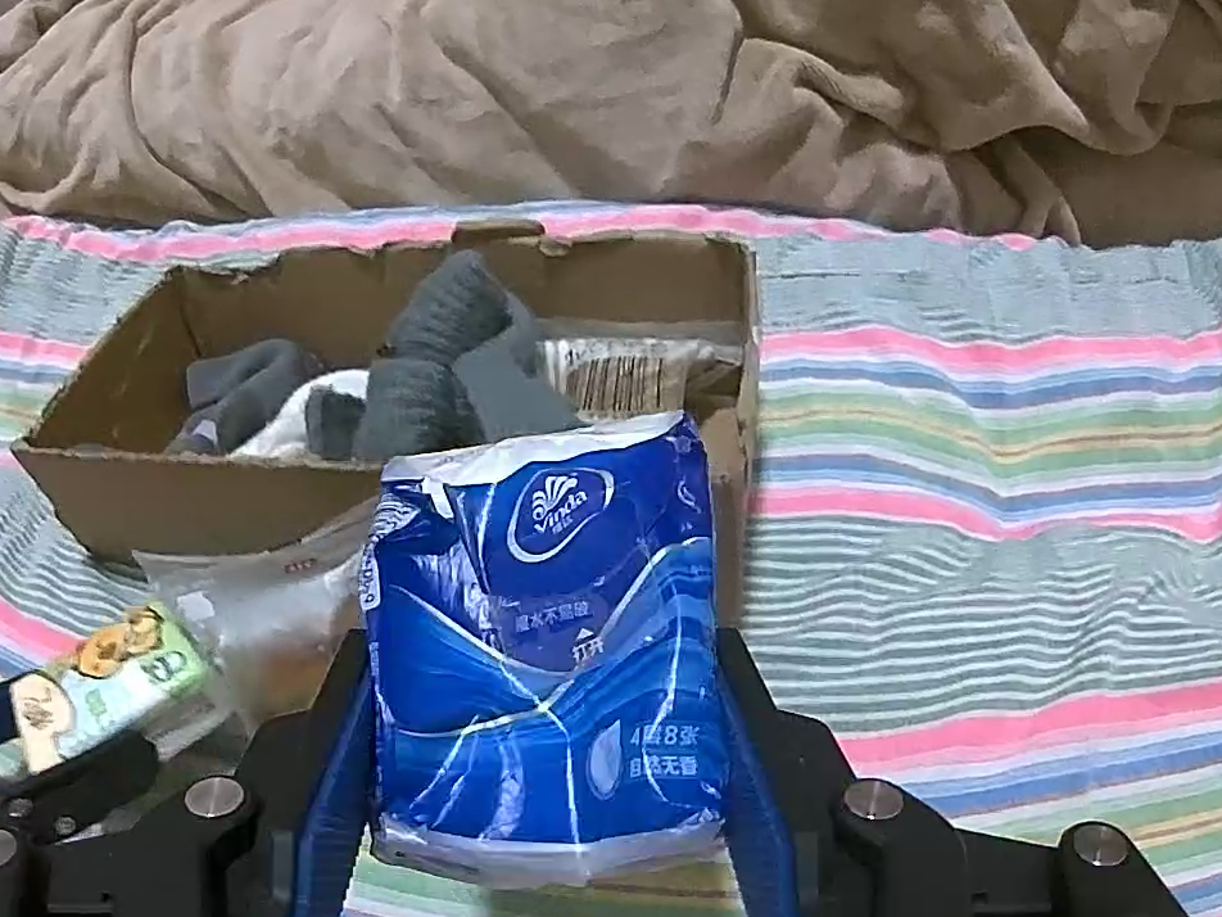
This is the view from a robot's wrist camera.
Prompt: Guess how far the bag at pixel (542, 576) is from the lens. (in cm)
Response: Approximately 10.9 centimetres.

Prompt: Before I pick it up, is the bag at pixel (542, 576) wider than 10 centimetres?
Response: Nope.

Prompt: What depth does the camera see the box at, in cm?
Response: Approximately 32.0 centimetres.

